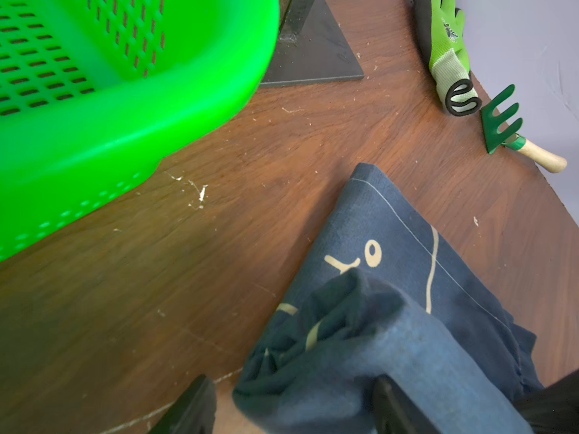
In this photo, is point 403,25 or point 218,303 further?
point 403,25

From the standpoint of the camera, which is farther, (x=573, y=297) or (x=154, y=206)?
(x=573, y=297)

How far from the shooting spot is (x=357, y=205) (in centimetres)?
18.5

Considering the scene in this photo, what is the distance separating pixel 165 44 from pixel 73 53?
0.071 m

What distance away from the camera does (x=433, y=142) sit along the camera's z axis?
0.968 ft

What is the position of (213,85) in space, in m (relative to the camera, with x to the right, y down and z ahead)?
(-0.019, -0.031, 0.065)

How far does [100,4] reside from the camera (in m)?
0.135

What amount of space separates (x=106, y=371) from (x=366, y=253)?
0.155 meters

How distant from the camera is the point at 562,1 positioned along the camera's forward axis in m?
0.368

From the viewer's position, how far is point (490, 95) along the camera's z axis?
0.442 metres

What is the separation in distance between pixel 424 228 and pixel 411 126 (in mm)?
122

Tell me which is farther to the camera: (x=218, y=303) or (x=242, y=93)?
(x=218, y=303)

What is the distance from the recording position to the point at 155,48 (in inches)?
4.87

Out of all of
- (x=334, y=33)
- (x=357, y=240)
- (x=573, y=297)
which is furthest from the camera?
(x=573, y=297)

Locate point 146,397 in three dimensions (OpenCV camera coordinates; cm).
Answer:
(-6.4, 7.6, 11.3)

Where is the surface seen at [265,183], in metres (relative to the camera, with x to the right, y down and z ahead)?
(-0.016, -0.021, 0.177)

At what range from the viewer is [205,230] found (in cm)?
14.9

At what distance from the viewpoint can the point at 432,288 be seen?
0.670ft

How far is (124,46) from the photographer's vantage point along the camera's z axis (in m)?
0.137

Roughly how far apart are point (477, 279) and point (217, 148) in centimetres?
24.8

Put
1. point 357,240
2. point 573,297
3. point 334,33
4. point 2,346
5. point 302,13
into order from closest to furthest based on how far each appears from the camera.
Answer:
point 2,346 < point 357,240 < point 302,13 < point 334,33 < point 573,297

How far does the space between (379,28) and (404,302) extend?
33.7 centimetres

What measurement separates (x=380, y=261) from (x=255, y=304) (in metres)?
0.095
